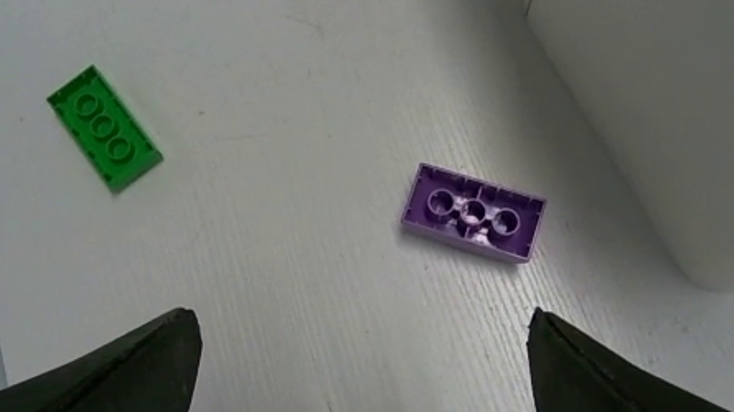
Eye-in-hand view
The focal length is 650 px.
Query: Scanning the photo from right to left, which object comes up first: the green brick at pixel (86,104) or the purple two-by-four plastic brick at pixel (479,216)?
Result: the purple two-by-four plastic brick
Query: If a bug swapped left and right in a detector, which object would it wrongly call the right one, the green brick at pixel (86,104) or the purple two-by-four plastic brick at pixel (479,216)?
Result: the green brick
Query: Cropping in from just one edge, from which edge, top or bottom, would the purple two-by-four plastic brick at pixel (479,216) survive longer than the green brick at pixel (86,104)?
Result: top
